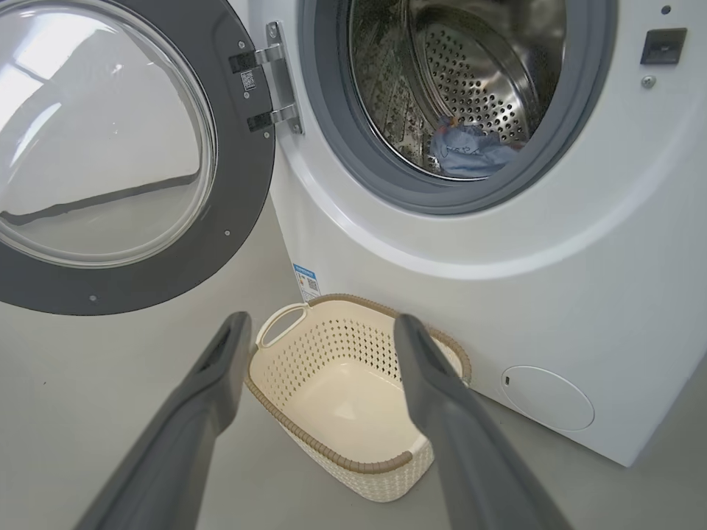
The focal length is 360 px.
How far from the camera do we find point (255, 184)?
50.1cm

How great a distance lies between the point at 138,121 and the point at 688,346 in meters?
0.577

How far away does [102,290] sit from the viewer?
1.453ft

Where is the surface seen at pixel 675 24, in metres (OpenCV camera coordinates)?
(0.201, -0.150, 0.234)

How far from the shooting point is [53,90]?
1.092ft

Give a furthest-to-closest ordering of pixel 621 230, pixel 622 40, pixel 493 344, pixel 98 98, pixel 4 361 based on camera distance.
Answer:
1. pixel 4 361
2. pixel 493 344
3. pixel 98 98
4. pixel 621 230
5. pixel 622 40

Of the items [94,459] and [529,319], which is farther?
[94,459]

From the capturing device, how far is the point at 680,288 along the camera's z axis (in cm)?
29.7

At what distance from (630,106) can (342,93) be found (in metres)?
0.320

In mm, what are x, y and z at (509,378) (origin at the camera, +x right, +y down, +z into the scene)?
(193, 142, 467)

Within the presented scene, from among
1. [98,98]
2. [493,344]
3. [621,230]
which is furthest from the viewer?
[493,344]

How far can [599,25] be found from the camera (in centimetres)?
25.9

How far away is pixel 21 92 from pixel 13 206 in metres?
0.123

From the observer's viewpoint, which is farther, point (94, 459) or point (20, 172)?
point (94, 459)

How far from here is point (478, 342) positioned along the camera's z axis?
47.1cm

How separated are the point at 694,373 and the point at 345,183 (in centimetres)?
40.5

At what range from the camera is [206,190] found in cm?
46.0

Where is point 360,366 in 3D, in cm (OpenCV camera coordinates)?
(1.2, 17.8, 62.6)

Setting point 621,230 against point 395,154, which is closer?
point 621,230

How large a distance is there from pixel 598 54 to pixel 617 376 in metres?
0.290

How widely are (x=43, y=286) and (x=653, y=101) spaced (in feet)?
2.043

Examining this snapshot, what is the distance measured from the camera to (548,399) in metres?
0.444

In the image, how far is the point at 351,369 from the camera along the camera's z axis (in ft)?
2.069
